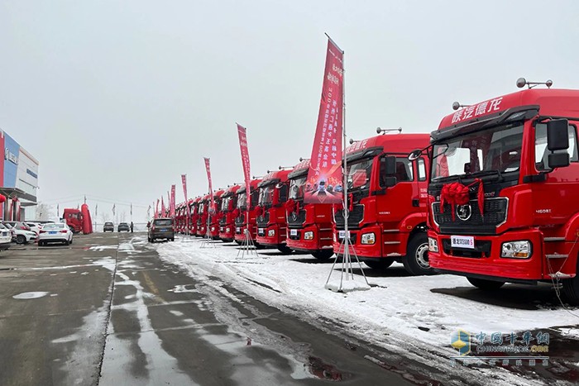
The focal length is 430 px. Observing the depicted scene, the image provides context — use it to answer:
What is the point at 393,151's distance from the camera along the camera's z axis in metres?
10.0

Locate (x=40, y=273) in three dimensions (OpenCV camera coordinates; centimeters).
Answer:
(-662, 213, 1145)

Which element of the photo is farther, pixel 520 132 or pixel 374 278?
pixel 374 278

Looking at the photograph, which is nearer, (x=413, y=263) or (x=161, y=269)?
(x=413, y=263)

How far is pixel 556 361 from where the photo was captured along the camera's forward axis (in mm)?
3977

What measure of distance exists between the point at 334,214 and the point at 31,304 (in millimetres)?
6861

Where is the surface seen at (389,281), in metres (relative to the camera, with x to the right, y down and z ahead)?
(2.10, 1.86, 9.08)

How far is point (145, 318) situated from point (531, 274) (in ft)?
17.3

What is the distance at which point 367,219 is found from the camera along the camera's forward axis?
9742 millimetres

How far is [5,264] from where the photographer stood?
557 inches

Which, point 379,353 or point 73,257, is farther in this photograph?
point 73,257

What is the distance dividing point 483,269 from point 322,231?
6921mm

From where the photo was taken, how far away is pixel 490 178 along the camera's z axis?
645cm

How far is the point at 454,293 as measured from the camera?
25.0ft

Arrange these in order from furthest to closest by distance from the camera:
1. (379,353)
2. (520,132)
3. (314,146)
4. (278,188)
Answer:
(278,188), (314,146), (520,132), (379,353)

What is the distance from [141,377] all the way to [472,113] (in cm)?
629

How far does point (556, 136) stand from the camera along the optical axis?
5.64 metres

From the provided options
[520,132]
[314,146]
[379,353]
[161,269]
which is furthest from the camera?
[161,269]

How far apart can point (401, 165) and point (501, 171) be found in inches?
143

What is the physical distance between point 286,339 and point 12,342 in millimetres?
3059

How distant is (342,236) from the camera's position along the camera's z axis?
9859 mm

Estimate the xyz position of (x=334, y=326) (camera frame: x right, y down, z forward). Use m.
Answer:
(0.57, 1.68, 5.46)

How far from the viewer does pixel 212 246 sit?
22.6 meters
